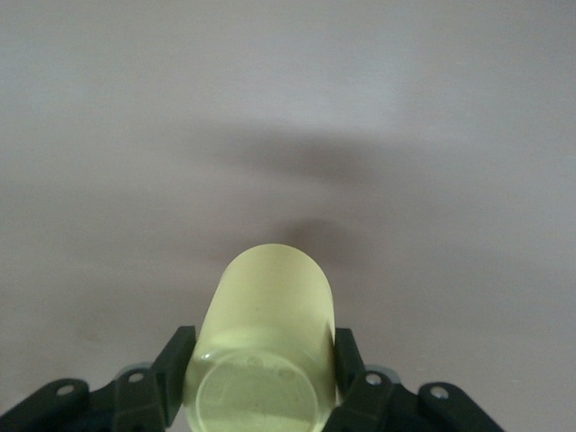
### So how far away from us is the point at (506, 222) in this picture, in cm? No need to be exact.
The point at (506, 222) is at a depth of 30 cm.

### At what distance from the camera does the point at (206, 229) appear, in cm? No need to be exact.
In camera coordinates, the point at (206, 229) has a depth of 33 cm.

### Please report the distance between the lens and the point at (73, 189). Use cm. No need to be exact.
Along the camera's viewing axis, the point at (73, 189) is 33 cm out.

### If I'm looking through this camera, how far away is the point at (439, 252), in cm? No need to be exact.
Looking through the camera, the point at (439, 252) is about 31 cm away.

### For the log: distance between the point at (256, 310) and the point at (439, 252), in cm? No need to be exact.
The 3D distance between the point at (256, 310) and the point at (439, 252) comes to 23 cm.

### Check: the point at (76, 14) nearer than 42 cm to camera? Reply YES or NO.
YES

